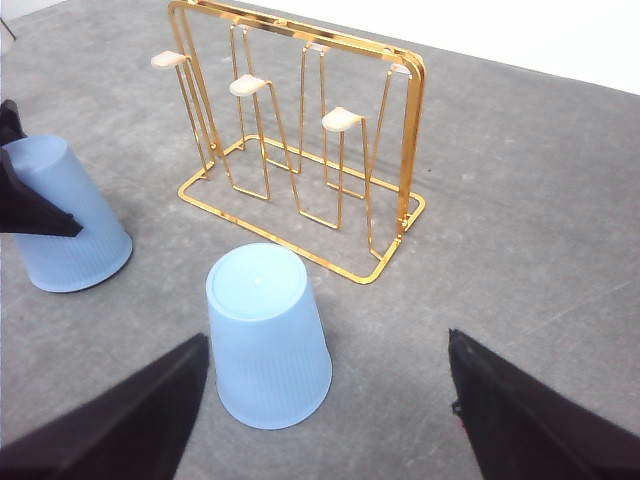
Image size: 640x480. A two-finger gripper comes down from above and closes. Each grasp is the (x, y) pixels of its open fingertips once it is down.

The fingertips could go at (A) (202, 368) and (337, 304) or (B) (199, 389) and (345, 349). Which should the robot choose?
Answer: A

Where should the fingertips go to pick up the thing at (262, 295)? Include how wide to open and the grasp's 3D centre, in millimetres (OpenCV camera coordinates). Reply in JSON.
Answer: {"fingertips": [[195, 338], [332, 307]], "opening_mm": 81, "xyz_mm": [-37, 50, 267]}

